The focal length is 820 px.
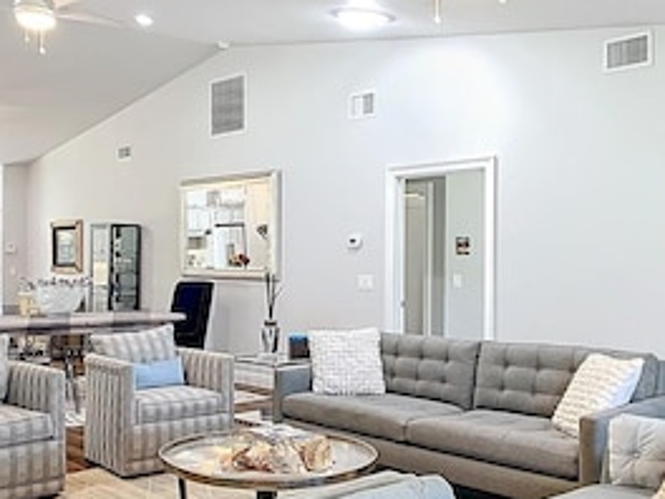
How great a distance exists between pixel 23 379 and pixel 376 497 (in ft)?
10.5

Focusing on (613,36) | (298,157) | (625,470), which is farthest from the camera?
(298,157)

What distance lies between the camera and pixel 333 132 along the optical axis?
25.5 ft

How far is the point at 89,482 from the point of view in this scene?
16.3 ft

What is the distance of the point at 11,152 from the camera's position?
11.8 meters

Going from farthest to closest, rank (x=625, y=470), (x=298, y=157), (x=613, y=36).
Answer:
(x=298, y=157) → (x=613, y=36) → (x=625, y=470)

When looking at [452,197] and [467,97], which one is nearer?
[467,97]

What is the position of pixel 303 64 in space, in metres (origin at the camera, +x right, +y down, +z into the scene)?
(-0.30, -1.82, 8.03)

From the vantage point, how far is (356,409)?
5049 millimetres

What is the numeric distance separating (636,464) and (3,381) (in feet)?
11.7

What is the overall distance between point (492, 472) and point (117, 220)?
7276 millimetres

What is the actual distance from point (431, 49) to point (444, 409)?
3301 mm

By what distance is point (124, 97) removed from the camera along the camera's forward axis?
32.6 ft

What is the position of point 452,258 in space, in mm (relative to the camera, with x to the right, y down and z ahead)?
(1244, 88, 8704)

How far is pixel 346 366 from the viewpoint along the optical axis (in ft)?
17.8

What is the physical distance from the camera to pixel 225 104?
886cm

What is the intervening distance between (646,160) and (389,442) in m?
2.64

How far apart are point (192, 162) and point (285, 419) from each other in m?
4.61

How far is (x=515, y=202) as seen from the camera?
6.36 metres

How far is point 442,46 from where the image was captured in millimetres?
6878

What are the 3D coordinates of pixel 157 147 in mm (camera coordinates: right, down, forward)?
(-2145, -1246, 9870)

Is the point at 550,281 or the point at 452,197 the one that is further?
the point at 452,197

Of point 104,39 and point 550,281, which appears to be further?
point 104,39
